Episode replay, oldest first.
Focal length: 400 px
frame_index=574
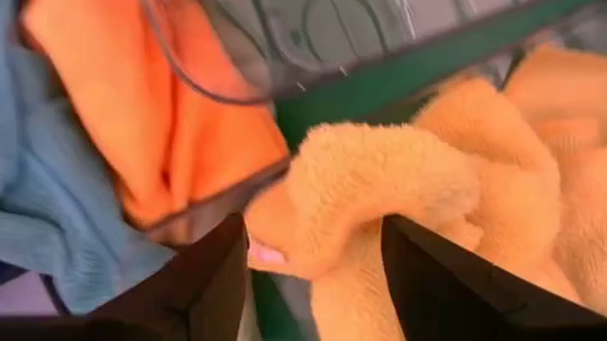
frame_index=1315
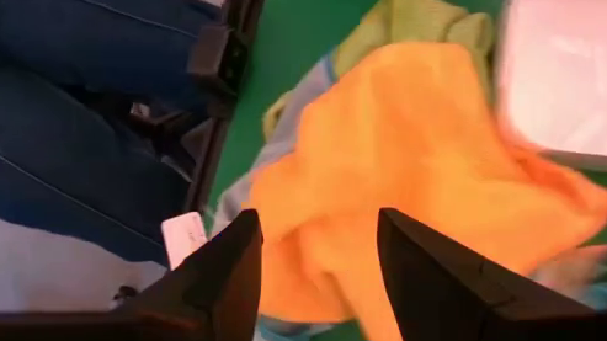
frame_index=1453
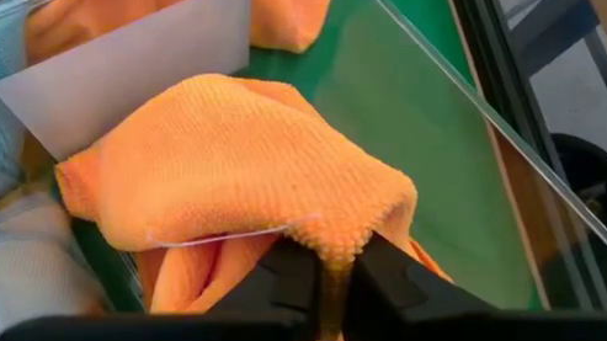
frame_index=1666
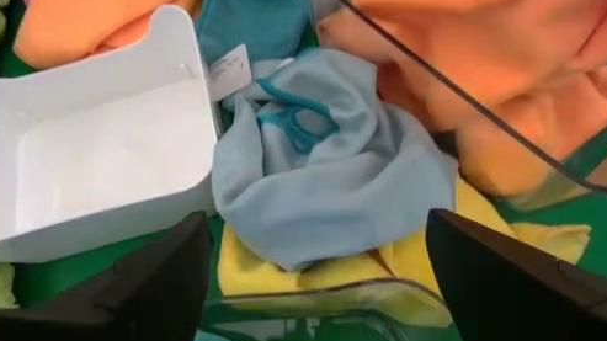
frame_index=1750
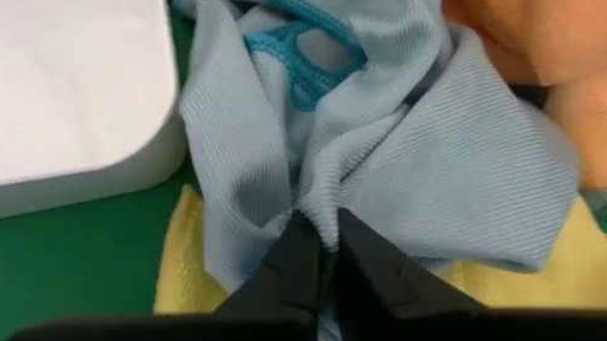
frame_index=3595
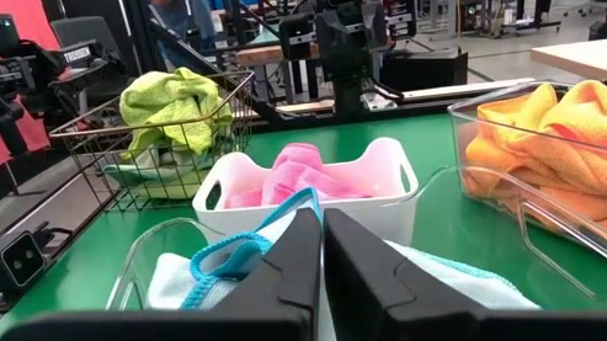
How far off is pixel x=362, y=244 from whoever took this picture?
8.3 centimetres.
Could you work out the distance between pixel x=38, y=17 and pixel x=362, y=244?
368.1 centimetres.
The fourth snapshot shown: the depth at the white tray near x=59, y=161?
31.9 centimetres.
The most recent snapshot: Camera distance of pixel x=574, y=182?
35.4 centimetres.
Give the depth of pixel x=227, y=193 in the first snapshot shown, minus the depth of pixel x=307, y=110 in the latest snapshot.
-61.5 centimetres.
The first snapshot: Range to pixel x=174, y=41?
17.7 centimetres.
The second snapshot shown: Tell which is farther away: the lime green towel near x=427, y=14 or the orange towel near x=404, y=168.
The lime green towel.
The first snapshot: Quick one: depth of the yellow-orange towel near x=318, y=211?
10.8 centimetres.
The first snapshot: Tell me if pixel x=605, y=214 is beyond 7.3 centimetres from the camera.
Yes.
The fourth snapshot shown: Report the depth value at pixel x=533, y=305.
6.9 centimetres.
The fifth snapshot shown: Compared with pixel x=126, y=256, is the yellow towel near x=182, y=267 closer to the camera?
Yes.
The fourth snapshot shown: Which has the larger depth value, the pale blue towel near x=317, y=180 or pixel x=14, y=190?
Pixel x=14, y=190.
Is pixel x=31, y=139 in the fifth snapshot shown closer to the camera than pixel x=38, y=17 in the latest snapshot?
Yes.
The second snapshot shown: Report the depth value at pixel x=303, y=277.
24.0 centimetres.
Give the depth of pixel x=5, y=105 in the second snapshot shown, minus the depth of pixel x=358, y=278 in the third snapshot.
40.4 centimetres.
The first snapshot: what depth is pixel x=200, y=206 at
21.4 centimetres.
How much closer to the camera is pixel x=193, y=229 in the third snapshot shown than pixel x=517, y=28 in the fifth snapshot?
6.6 centimetres.
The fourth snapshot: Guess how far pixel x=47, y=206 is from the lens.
30.5 centimetres.
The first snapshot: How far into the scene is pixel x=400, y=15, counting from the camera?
21.5 centimetres.
